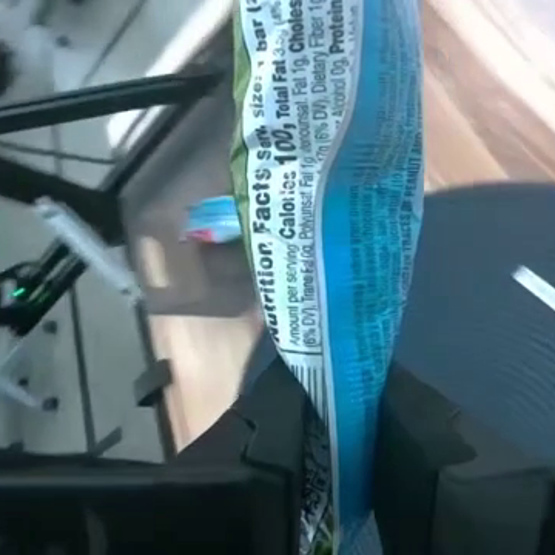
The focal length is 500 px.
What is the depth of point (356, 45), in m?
0.076
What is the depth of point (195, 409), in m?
0.469
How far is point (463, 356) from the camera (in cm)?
31.3
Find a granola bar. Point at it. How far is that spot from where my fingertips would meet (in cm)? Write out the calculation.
Where the fingertips would meet: pixel (325, 366), depth: about 10.9 cm
Granola bar: pixel (332, 216), depth: about 8.0 cm
Ahead = object depth - fingertip depth = 8.0 - 10.9 = -2.9 cm
Right of the fingertips: about -0.2 cm
Down from the fingertips: about -2.9 cm
Distance = sqrt(ahead^2 + right^2 + down^2) = sqrt((-2.9)^2 + (-0.2)^2 + (-2.9)^2) = 4.1 cm
